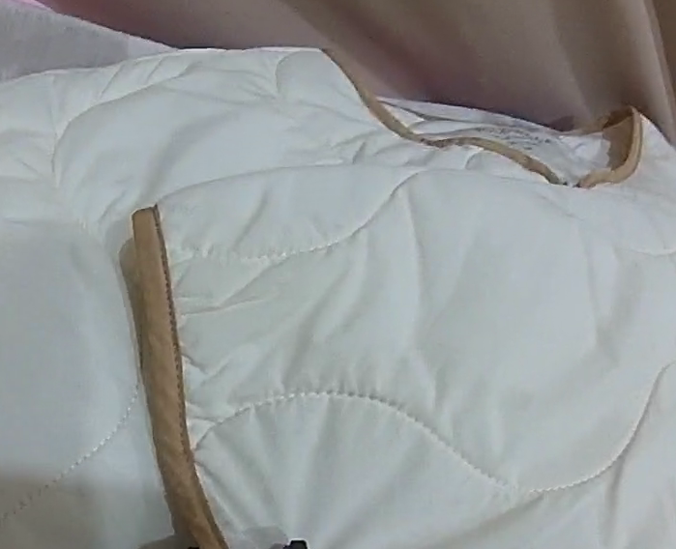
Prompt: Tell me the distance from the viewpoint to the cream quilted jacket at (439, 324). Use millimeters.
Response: ~160 millimeters.

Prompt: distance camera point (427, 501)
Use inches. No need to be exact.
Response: ~5 inches.

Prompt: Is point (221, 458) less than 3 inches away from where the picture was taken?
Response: No.

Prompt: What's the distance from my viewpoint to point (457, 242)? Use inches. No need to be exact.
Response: ~7 inches.

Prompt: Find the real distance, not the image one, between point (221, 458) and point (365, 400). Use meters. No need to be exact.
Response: ~0.04 meters.

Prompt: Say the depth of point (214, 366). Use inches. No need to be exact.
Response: ~6 inches.

